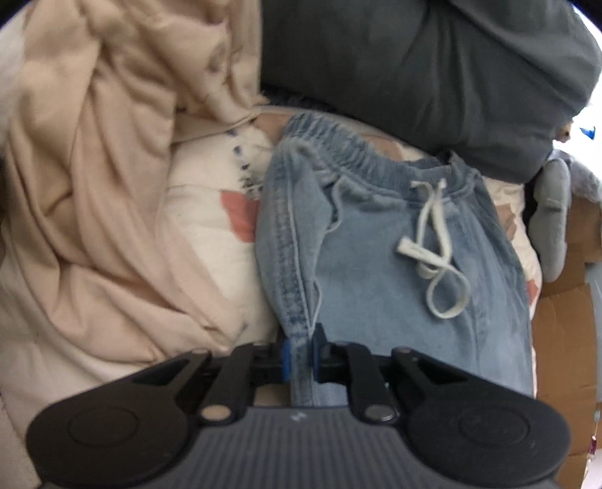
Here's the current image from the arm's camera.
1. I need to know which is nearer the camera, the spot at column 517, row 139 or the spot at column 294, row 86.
spot at column 294, row 86
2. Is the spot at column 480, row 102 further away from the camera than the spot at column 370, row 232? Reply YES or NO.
YES
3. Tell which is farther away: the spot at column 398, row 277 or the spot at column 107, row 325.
spot at column 398, row 277
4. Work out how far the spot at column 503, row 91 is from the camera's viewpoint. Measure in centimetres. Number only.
25.1
